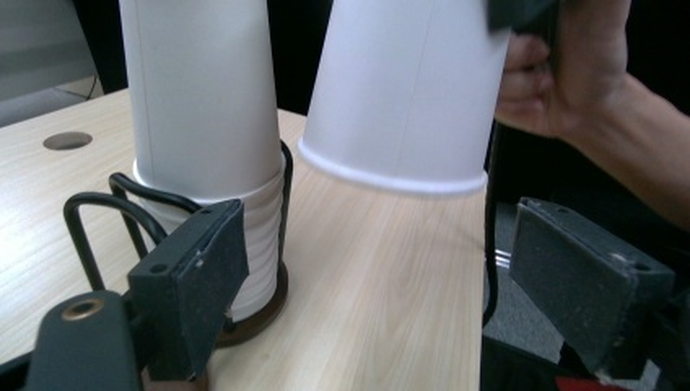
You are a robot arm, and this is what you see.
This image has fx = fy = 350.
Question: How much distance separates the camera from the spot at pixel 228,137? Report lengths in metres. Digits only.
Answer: 0.177

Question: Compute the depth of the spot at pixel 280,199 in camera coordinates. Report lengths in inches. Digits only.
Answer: 9.4

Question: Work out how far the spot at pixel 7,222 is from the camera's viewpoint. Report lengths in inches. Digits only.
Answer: 12.5

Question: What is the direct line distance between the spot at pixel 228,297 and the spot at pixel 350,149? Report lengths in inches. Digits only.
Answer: 2.7

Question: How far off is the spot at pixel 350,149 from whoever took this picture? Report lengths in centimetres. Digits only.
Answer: 13.1

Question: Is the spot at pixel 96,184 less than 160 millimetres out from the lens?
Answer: no

